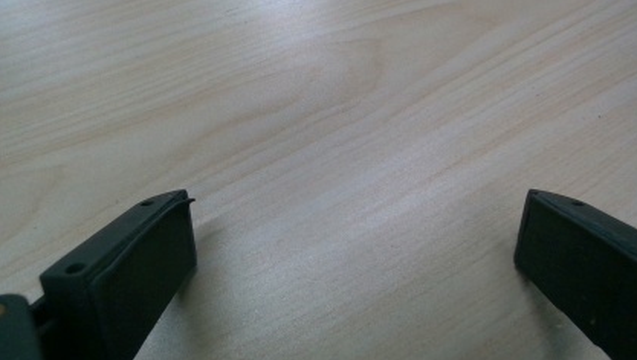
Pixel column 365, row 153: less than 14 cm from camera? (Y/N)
Y

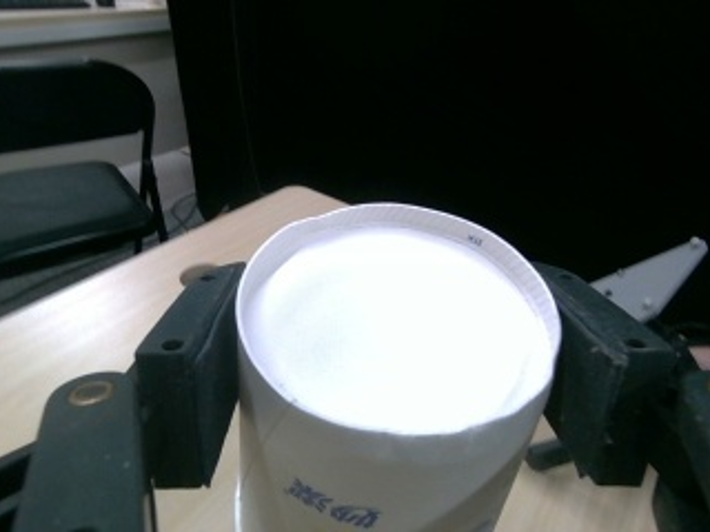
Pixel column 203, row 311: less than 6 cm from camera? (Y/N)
N

